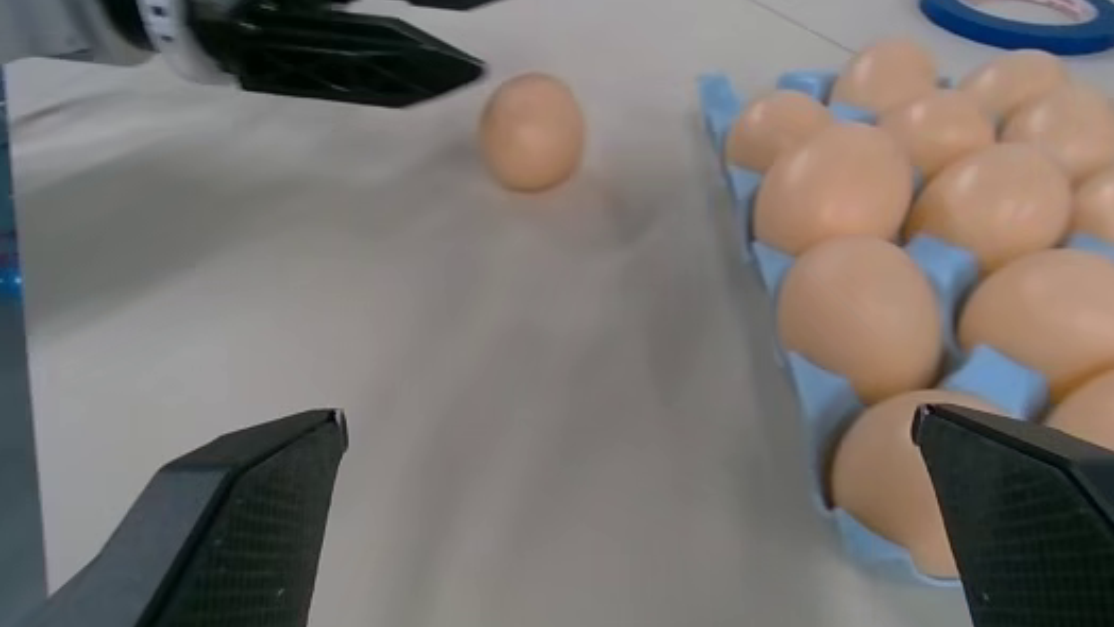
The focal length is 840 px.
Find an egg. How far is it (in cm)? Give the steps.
Location: (534, 128)
Opposite edges: (532, 75), (532, 192)
Size in the image = 192 - 75 = 117 px
True size ~ 4.2 cm
Distance = focal length * true size / size in the image = 840 * 4.2 / 117 = 30.2 cm
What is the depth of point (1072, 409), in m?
0.187
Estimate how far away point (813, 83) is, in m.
0.339
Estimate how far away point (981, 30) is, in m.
0.482
